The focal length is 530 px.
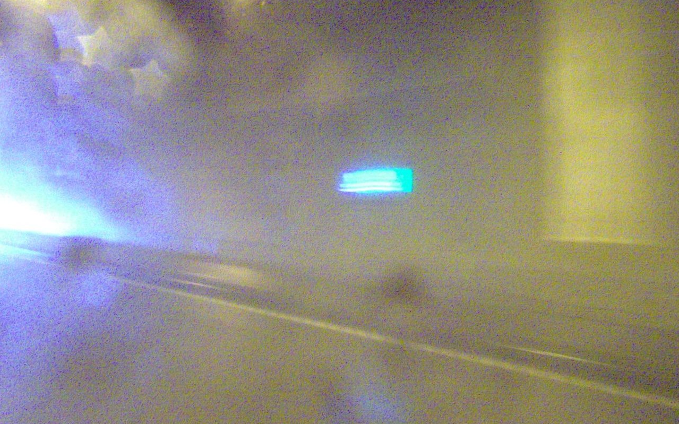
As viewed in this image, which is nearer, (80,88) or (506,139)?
(506,139)

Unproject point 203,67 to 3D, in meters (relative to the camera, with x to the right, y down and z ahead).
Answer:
(-2.45, -2.54, 9.32)

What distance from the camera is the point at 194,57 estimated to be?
9368 mm

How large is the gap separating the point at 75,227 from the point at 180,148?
4.70 metres

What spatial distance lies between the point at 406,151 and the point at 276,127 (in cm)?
247

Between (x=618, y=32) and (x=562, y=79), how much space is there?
0.67 metres

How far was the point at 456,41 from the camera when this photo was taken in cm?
638

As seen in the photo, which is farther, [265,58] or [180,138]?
[180,138]

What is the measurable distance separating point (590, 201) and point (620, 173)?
39 centimetres

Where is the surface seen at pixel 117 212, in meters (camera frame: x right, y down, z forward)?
(-5.03, 0.01, 11.79)

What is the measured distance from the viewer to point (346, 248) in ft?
24.6

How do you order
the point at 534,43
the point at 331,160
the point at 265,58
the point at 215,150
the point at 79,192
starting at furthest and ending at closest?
the point at 79,192
the point at 215,150
the point at 265,58
the point at 331,160
the point at 534,43

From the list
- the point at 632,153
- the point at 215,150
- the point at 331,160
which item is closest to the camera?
the point at 632,153

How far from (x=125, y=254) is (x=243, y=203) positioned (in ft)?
13.6

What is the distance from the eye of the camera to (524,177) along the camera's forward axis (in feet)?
19.7

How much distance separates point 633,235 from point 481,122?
6.45 ft

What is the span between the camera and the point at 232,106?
9004 millimetres

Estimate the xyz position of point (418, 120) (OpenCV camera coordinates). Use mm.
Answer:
(1011, -1145, 6821)

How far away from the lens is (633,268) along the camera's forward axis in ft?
17.6

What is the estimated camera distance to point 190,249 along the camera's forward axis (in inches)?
387

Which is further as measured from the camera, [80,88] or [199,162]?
[80,88]

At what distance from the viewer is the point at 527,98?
597cm

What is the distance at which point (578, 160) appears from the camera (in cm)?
569
